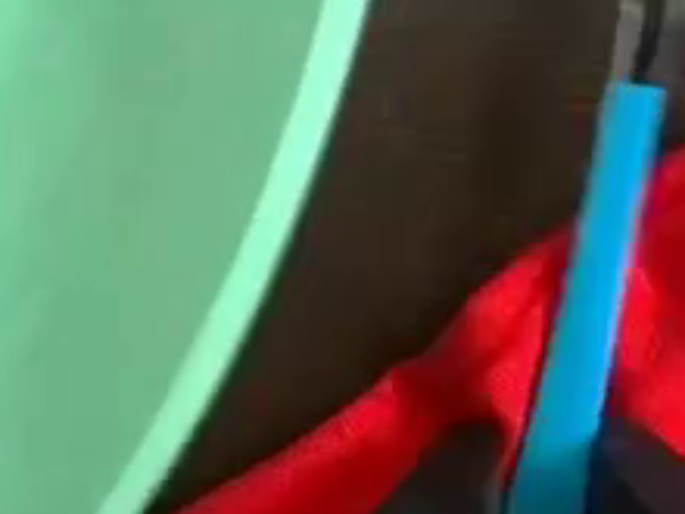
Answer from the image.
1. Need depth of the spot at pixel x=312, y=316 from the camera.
11.2 cm
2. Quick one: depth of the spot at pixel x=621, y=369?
10.0 cm
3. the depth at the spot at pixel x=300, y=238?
11.1 cm
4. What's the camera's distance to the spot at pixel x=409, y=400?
10.5 cm
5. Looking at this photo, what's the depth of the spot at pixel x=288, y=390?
11.3 cm
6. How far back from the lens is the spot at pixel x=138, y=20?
9.7 cm
